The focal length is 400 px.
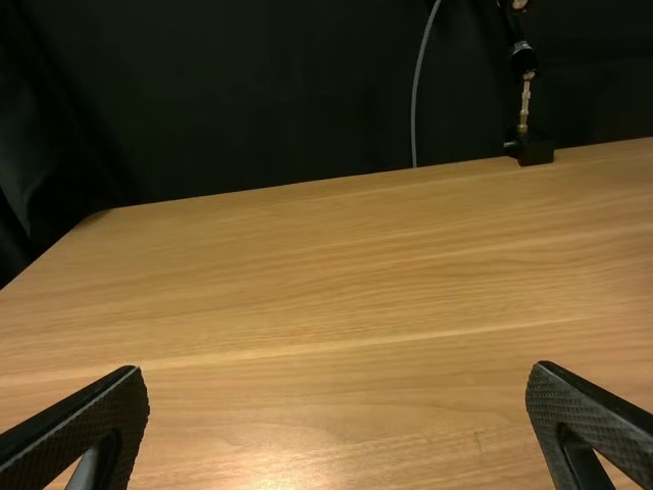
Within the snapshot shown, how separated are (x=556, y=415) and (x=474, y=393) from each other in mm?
204

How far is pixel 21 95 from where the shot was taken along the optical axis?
533mm

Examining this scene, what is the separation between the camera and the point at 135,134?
25.76 inches

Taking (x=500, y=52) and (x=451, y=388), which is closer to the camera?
(x=451, y=388)

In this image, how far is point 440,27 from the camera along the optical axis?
0.59m

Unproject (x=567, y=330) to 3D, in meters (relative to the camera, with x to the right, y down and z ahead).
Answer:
(0.175, 0.064, 0.291)

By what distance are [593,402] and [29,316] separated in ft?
1.62

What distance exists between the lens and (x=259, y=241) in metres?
0.47

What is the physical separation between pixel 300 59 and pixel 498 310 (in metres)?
0.48

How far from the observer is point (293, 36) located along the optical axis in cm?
59.2

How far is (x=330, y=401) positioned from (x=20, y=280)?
43.2 cm

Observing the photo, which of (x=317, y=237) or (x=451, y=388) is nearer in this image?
(x=451, y=388)

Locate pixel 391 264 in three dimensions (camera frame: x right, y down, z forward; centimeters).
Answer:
(6.1, 2.2, 39.5)

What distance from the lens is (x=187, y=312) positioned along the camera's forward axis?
375 mm

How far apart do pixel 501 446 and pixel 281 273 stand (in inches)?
9.90

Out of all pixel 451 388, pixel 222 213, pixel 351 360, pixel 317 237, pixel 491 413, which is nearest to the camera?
pixel 491 413

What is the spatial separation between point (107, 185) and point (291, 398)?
579 millimetres

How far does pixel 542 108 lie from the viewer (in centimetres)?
63.0

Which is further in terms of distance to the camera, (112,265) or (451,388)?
(112,265)

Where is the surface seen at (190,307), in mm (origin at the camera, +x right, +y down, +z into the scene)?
(-133, 62, 381)

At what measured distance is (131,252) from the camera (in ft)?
1.63

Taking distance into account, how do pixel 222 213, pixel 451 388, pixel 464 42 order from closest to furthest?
pixel 451 388
pixel 222 213
pixel 464 42

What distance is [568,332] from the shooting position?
0.951 ft
